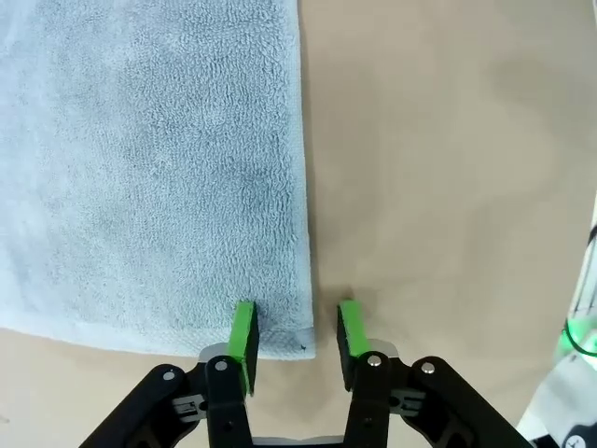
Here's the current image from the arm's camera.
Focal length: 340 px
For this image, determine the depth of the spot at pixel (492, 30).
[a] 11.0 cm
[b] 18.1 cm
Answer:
a
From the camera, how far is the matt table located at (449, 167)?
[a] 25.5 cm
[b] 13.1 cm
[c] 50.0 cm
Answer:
b
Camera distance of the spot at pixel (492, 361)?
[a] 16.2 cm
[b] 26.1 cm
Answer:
a
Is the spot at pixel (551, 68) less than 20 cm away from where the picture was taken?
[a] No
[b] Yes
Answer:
b
